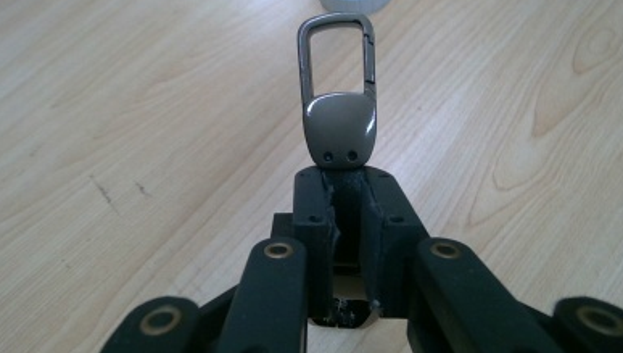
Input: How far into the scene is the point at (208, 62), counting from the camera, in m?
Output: 0.268
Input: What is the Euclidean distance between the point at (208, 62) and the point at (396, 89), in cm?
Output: 14.4
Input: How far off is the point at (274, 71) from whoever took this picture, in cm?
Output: 25.5
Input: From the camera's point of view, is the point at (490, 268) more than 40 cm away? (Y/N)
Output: N
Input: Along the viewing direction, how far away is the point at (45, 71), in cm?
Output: 28.8
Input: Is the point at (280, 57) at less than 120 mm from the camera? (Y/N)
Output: N
